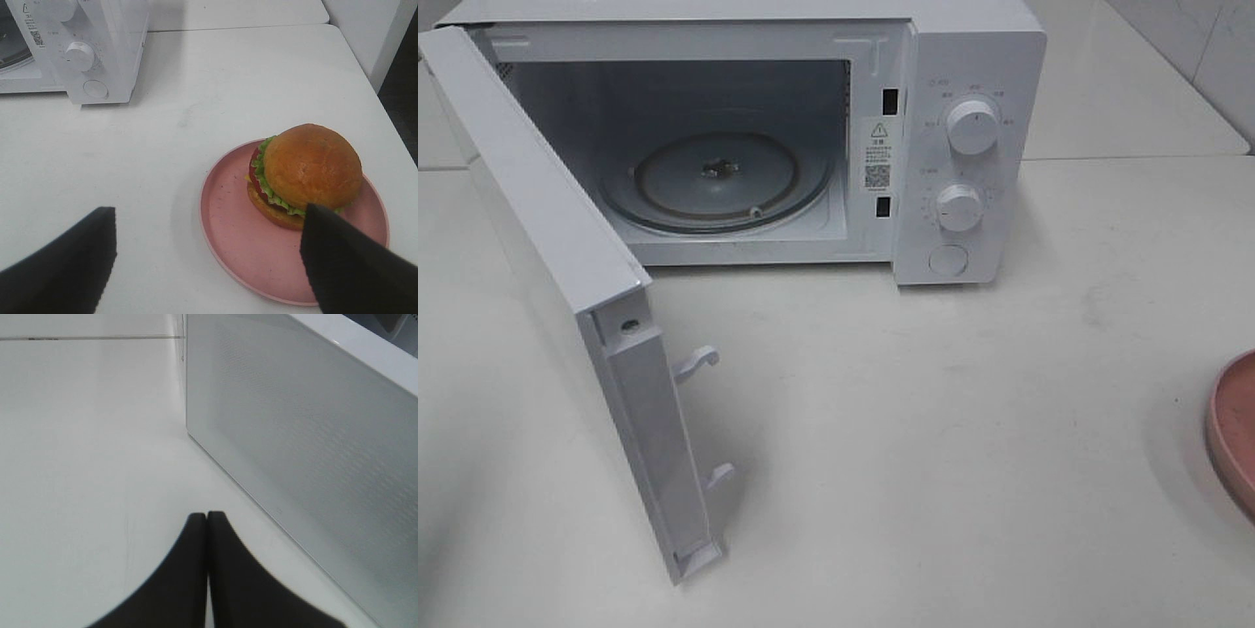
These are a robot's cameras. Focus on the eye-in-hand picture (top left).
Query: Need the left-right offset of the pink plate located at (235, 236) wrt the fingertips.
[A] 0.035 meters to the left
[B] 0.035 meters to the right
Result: B
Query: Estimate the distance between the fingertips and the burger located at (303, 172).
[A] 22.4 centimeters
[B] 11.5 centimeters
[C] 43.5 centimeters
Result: A
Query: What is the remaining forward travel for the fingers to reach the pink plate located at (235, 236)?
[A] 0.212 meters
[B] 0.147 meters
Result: A
